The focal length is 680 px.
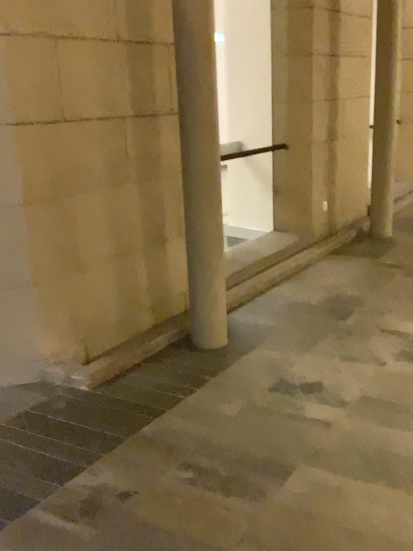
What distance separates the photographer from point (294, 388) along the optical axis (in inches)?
135

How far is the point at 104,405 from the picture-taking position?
132 inches

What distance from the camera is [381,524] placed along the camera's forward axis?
7.64 ft

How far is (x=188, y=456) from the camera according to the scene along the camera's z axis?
2832 mm

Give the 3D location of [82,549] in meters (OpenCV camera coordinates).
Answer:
(-0.41, 0.91, 2.27)

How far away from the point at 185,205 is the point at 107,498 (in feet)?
6.31

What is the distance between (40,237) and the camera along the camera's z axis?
3558 mm

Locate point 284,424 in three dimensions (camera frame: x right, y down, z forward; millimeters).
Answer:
(353, 671, 3062)

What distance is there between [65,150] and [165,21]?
117cm

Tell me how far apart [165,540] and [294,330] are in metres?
2.09

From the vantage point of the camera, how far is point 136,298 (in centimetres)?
428

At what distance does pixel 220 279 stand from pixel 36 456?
4.91ft

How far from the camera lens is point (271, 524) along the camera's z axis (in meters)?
2.37

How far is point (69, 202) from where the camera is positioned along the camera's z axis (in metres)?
3.69

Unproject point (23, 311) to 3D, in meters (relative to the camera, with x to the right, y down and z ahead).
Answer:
(-0.93, 0.19, 3.55)

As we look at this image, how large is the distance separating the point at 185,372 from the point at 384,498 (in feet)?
4.81

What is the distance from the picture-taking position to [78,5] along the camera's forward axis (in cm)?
358
